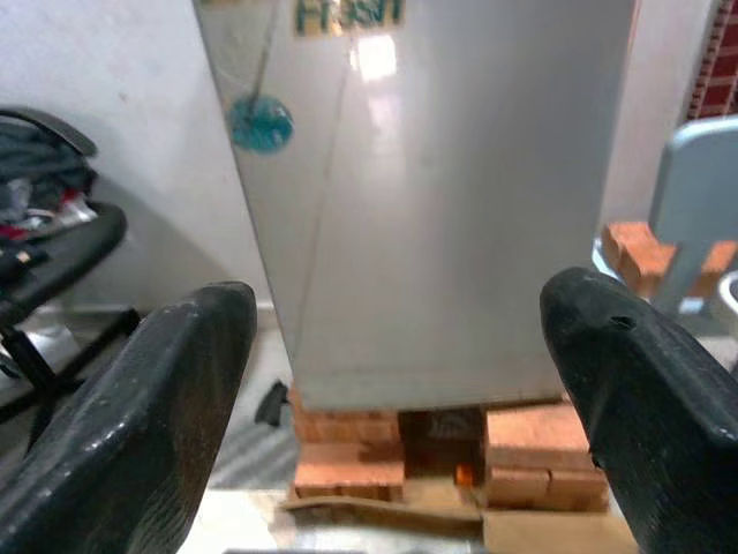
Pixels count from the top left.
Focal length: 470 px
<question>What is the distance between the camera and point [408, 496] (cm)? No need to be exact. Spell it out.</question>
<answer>eighty-eight centimetres</answer>
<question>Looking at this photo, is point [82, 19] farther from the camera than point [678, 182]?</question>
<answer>yes</answer>
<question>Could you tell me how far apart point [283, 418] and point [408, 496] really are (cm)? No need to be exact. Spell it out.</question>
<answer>thirty-six centimetres</answer>
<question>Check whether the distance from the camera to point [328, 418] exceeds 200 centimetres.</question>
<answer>no</answer>
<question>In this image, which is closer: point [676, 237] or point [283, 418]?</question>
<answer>point [676, 237]</answer>
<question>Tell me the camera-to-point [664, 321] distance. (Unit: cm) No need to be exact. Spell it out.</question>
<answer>eight centimetres</answer>
